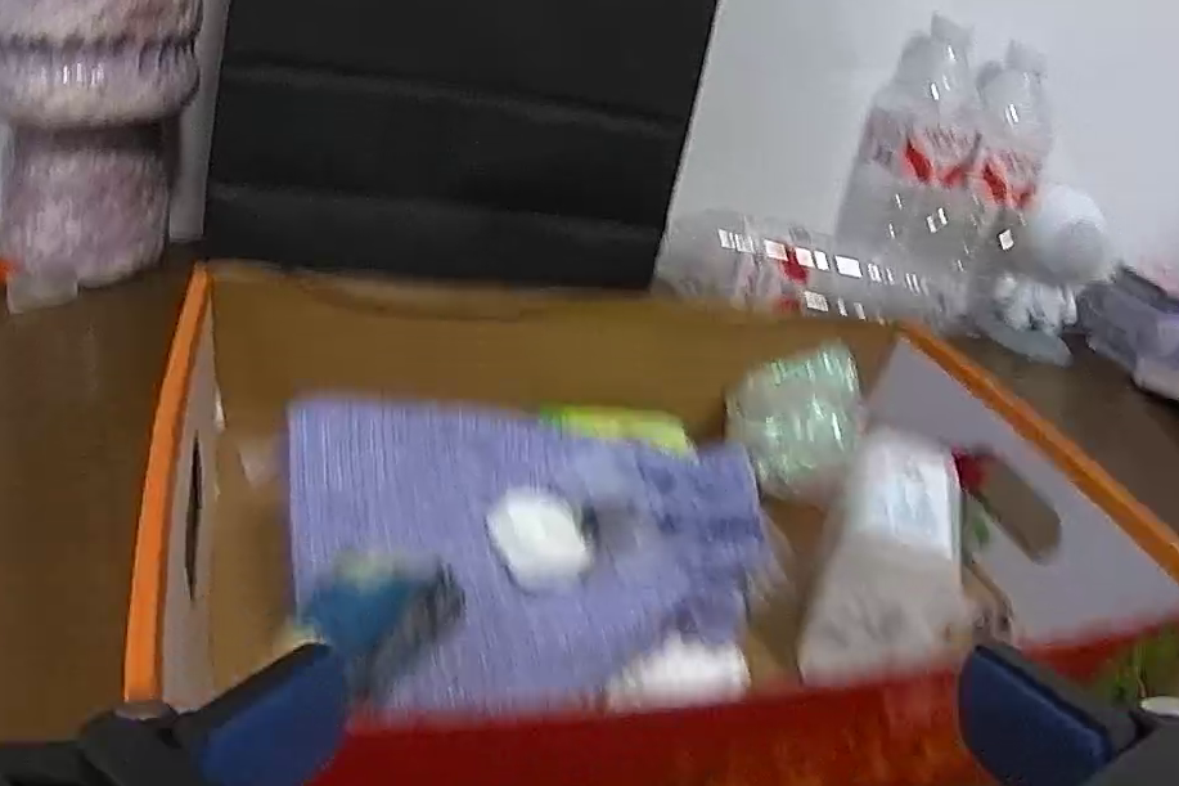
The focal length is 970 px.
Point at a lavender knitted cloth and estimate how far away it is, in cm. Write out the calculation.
Pixel: (412, 499)
Edge pixels: (291, 555), (769, 555)
Apparent size = 769 - 291 = 478 px
Actual size ~ 13.8 cm
Distance = focal length * actual size / apparent size = 970 * 13.8 / 478 = 28.0 cm
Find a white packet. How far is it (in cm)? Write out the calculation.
Pixel: (890, 573)
Edge pixels: (830, 549), (963, 587)
Apparent size = sqrt((963 - 830)**2 + (587 - 549)**2) = 138 px
Actual size ~ 4.5 cm
Distance = focal length * actual size / apparent size = 970 * 4.5 / 138 = 31.6 cm
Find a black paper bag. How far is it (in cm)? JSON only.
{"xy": [485, 7], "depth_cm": 46.0}
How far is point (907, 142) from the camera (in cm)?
63.8
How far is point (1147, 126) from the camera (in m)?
0.73
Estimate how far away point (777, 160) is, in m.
0.67
